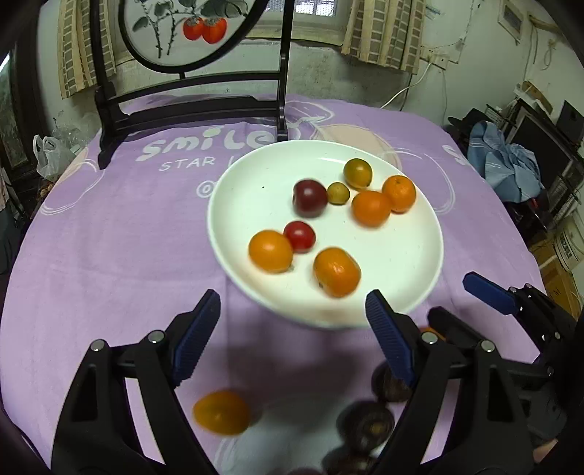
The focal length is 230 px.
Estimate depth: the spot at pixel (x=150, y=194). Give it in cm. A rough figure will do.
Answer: about 25 cm
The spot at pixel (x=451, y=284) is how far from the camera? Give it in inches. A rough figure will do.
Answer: about 8 in
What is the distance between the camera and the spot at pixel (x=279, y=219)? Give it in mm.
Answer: about 246 mm
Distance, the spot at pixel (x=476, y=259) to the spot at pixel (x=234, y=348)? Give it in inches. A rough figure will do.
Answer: about 12 in
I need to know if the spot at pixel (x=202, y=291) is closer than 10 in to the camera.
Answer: yes
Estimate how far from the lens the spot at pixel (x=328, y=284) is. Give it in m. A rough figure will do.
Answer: about 0.17 m
